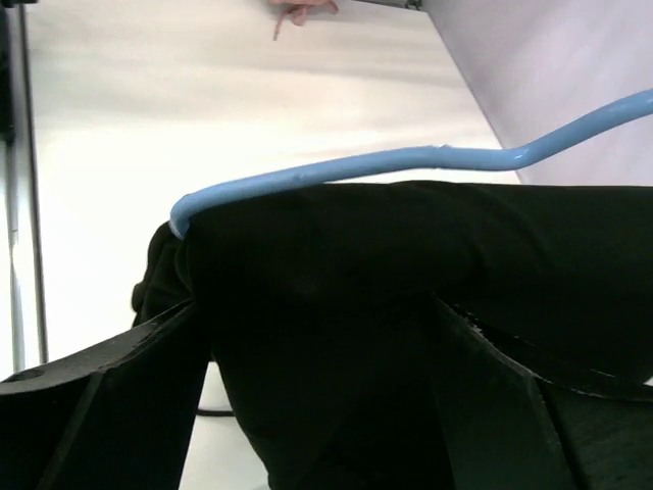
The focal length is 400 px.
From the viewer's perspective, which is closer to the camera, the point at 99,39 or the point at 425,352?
the point at 425,352

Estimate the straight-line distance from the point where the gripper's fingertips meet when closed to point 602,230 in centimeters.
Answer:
11.2

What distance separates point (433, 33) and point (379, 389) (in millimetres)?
850

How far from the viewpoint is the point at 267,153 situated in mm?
520

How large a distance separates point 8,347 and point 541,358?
1.305 ft

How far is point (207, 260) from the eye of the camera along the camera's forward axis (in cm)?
12.0

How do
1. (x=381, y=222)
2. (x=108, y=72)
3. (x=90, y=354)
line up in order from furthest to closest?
(x=108, y=72) → (x=381, y=222) → (x=90, y=354)

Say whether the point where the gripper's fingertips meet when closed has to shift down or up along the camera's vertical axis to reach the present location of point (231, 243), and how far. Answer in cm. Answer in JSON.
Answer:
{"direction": "up", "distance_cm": 2.2}

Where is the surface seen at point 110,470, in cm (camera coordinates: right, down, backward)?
(-4.3, 4.4, -7.8)

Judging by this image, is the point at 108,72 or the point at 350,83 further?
the point at 350,83

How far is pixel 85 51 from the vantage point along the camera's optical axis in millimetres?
487

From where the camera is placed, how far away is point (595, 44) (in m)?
0.591

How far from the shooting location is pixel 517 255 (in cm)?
13.7

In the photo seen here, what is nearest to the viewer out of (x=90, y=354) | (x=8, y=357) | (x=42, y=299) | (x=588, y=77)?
(x=90, y=354)

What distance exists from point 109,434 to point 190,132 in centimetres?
46.8

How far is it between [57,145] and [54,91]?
76 mm

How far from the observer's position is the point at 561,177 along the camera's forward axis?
0.662 m

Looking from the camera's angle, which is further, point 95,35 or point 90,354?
point 95,35

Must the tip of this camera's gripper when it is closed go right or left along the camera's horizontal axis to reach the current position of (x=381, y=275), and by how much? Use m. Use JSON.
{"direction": "right", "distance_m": 0.021}

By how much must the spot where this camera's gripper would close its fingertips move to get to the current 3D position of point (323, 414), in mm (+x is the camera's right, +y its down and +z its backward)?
(3, 46, -10)

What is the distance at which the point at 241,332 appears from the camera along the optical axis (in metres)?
0.133

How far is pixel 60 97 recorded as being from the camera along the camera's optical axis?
17.61 inches

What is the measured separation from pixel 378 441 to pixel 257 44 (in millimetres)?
603

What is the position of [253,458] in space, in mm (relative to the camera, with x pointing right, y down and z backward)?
(-66, 192, -362)

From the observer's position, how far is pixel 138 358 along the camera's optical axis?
0.089m

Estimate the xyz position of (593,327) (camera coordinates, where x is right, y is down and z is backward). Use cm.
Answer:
(10.5, 3.1, -15.6)

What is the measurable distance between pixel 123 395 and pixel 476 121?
0.764 metres
